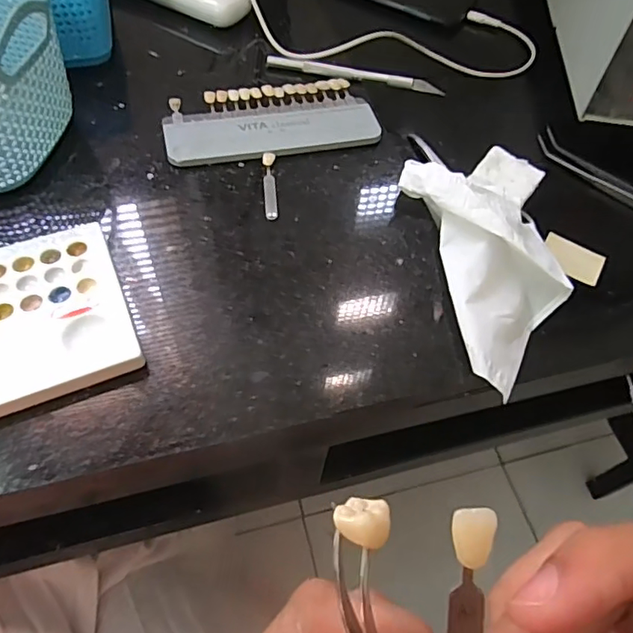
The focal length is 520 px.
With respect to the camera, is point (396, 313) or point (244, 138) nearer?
point (396, 313)

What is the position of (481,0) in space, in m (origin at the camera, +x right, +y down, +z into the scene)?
(0.203, -0.389, 0.629)

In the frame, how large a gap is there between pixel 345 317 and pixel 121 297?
0.119 metres

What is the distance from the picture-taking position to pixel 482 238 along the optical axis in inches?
12.10

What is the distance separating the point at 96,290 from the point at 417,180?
0.194 meters

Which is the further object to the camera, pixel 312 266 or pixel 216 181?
pixel 216 181

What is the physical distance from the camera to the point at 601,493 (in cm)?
102.1

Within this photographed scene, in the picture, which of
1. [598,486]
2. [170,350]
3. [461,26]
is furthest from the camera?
[598,486]

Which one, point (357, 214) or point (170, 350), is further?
point (357, 214)

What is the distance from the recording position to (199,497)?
1.184 feet

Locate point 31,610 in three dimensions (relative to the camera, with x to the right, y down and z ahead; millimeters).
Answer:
(-198, 203, 373)

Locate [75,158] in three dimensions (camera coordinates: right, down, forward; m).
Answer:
(-0.160, -0.105, 0.345)

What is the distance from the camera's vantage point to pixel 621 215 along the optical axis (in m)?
0.385

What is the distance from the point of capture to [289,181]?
343 mm

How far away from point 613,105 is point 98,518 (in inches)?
18.36

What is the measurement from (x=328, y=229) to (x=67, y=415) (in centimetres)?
17.6

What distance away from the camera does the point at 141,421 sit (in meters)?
0.248

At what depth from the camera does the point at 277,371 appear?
269mm

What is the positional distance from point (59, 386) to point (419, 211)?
233mm

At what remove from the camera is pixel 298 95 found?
15.39 inches

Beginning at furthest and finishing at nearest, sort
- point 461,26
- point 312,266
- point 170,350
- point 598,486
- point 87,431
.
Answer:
point 598,486, point 461,26, point 312,266, point 170,350, point 87,431

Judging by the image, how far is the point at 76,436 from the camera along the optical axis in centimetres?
24.2

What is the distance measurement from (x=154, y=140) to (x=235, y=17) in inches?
6.68
